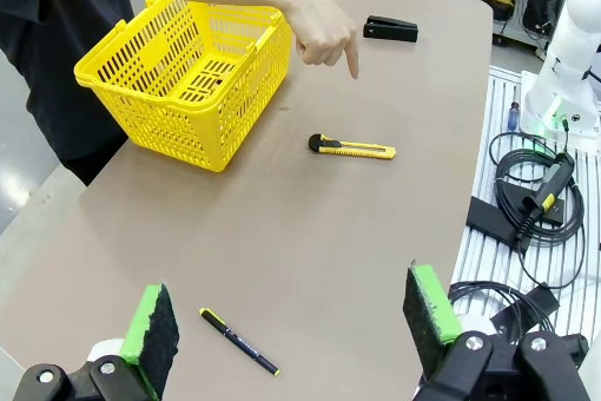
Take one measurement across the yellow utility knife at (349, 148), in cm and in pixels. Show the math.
Physical size ≈ 14.4 cm
Opposite edges: (308, 141), (394, 157)
Size in pixels = √((394 - 308)² + (157 - 141)²) = 87 px
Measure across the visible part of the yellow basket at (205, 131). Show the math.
Physical size ≈ 28.9 cm
Opposite edges: (123, 21), (261, 114)
Size in pixels = √((261 - 123)² + (114 - 21)²) = 166 px
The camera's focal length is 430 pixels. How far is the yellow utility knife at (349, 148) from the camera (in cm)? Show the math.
Depth = focal length × physical size / size in pixels = 430 × 14.4 / 87 = 71.2 cm
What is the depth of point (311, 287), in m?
0.56
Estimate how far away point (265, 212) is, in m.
0.64
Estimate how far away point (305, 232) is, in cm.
61.0
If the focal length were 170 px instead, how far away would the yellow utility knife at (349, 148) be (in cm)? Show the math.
Depth = focal length × physical size / size in pixels = 170 × 14.4 / 87 = 28.1 cm
